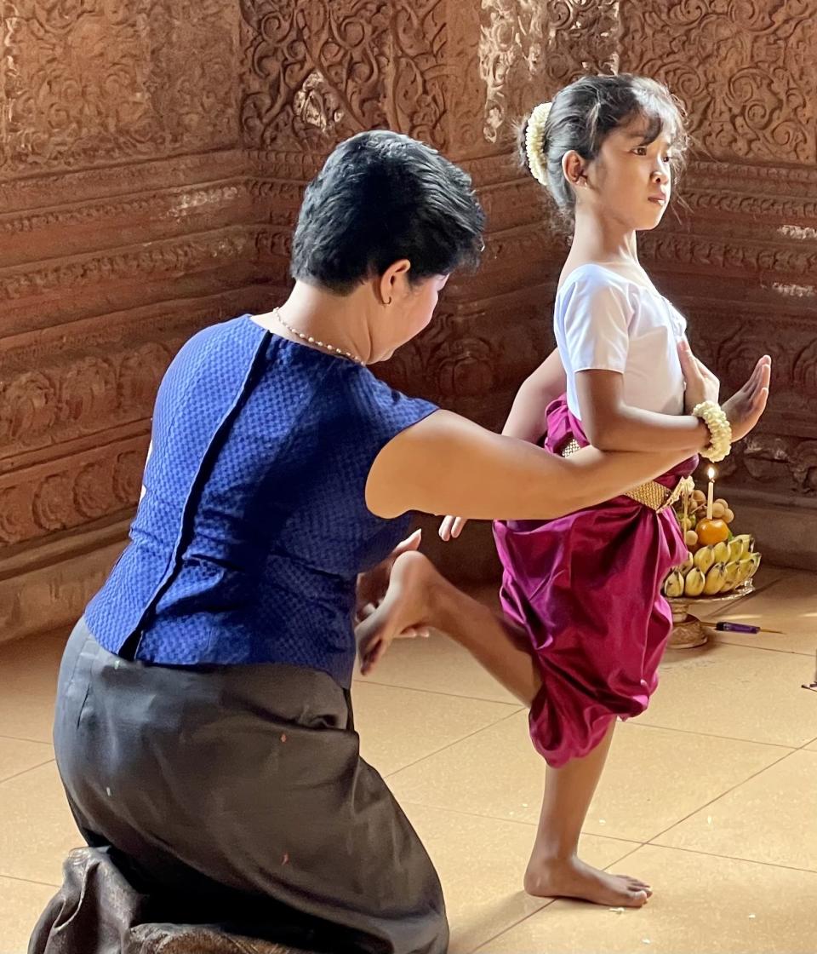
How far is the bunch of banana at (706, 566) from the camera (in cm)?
502.0
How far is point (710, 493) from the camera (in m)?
5.18
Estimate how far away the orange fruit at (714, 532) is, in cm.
512.1
